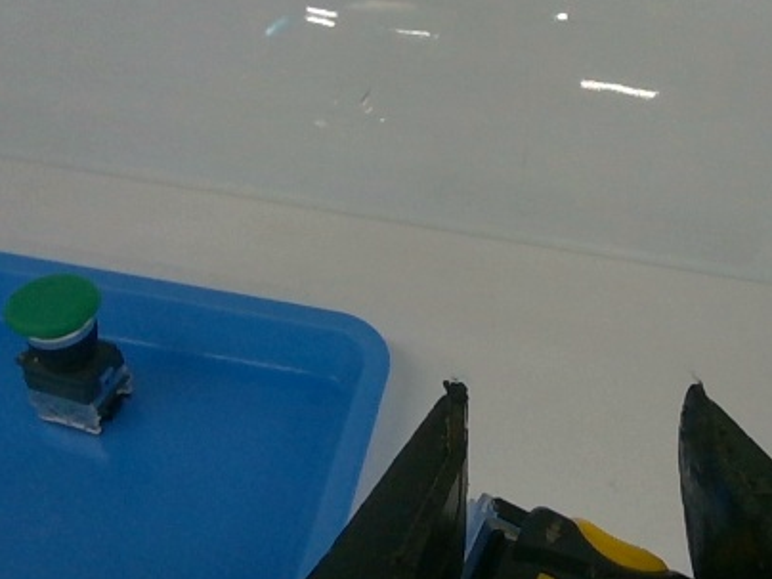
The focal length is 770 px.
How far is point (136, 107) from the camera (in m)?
0.543
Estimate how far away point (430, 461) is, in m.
0.082
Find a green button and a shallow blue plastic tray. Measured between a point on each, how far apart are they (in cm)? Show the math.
Green button: at (52, 306), depth ≈ 33.8 cm
Shallow blue plastic tray: at (52, 555), depth ≈ 33.0 cm
Difference across the image ≈ 10.7 cm
Depth difference = 33.8 - 33.0 = 0.8 cm
Total distance = √(difference across the image² + depth difference²) = √(10.7² + 0.8²) = 10.7 cm
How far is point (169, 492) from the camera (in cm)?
35.9
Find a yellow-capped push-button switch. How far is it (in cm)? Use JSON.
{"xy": [608, 545], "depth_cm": 9.9}
